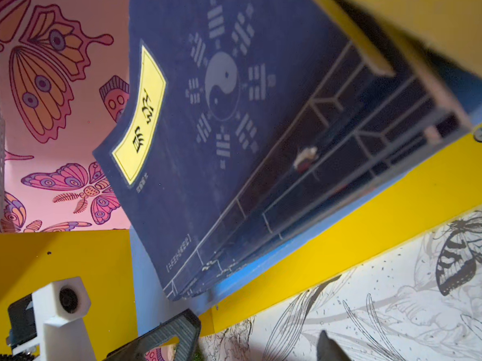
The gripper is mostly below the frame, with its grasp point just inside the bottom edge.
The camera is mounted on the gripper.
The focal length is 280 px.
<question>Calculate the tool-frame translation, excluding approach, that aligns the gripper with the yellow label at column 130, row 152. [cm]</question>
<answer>Left: 7.4 cm; up: 2.3 cm.</answer>
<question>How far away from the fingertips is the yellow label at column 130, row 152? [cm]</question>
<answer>16.1 cm.</answer>
